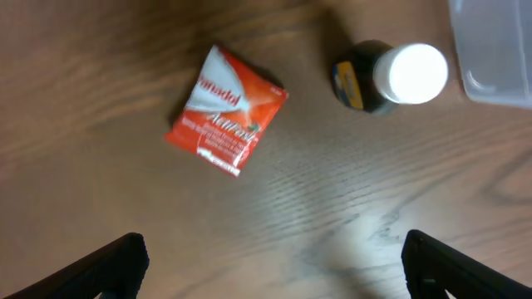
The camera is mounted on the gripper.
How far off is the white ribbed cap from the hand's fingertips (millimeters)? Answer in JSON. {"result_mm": 111}
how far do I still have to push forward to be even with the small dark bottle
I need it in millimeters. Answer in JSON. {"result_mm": 72}
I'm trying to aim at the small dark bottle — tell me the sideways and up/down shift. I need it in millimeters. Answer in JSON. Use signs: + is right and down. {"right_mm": 63, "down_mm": -45}
